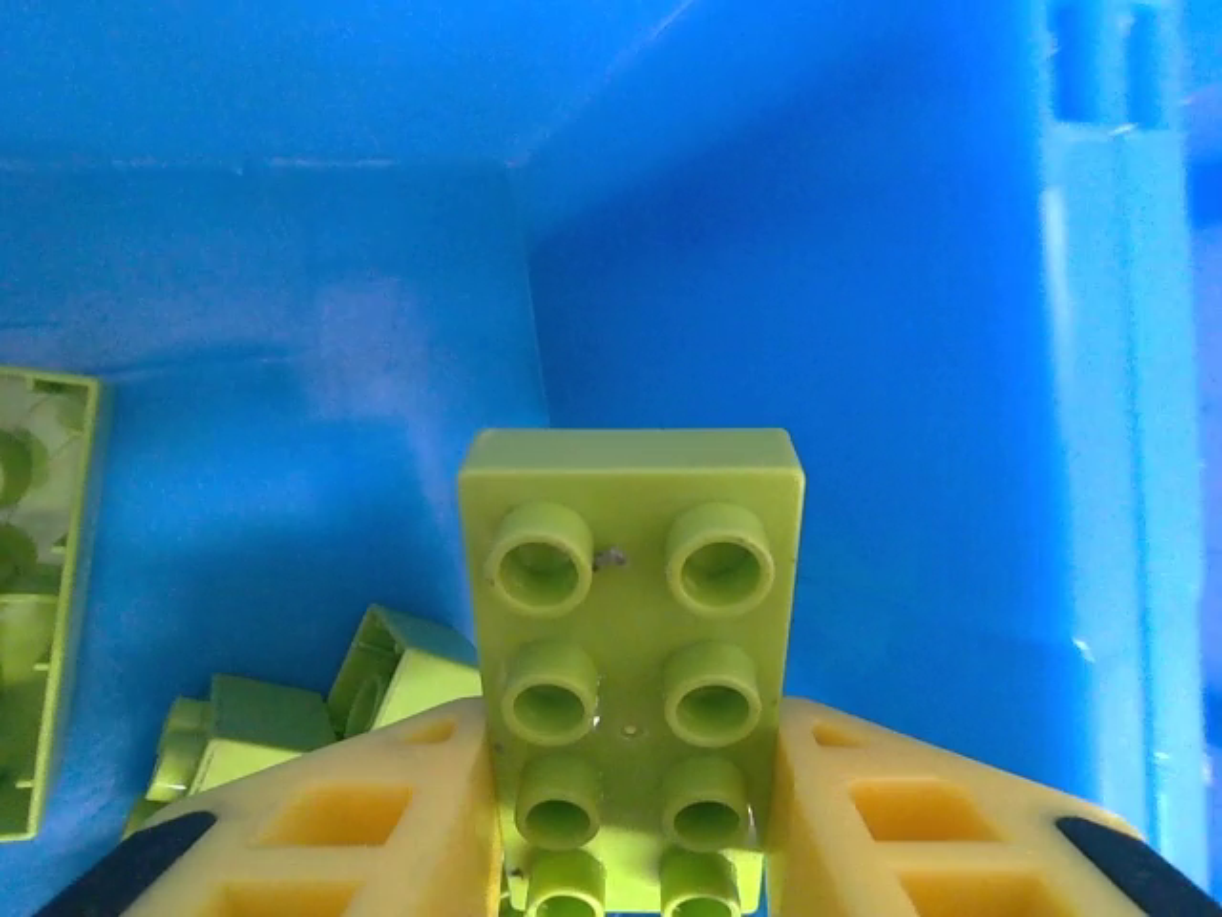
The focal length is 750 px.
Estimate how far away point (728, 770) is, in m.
0.081
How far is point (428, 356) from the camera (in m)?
0.145
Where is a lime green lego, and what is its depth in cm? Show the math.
Location: (634, 553)
Opposite edges: (482, 673), (781, 673)
Span in the image = 781 - 482 = 299 px
Physical span ≈ 3.1 cm
Depth = focal length * physical span / span in the image = 750 * 3.1 / 299 = 7.8 cm
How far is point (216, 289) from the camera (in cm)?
12.7
